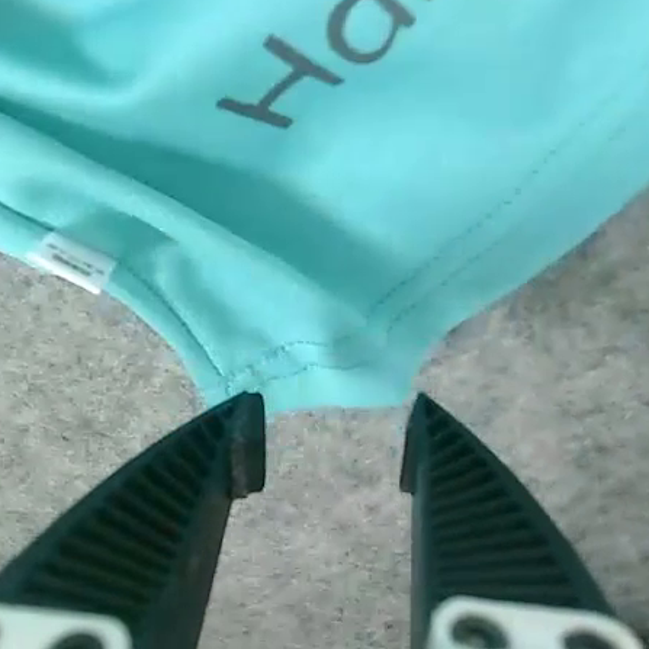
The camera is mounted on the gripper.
Along its longest axis, the small white tag at pixel 67,259 measures 1.8 centimeters.
The estimated distance from the teal shirt at pixel 315,157 to the small white tag at pixel 67,259 is 6.5 centimeters.
